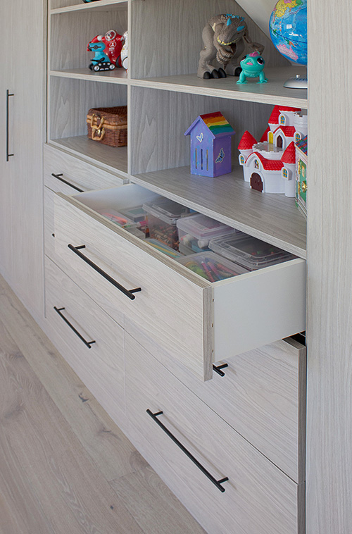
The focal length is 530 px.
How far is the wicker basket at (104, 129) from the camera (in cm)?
207.8
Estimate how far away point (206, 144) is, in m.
1.52
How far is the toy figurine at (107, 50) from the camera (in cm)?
202.5
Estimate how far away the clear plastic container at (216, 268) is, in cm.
106.9
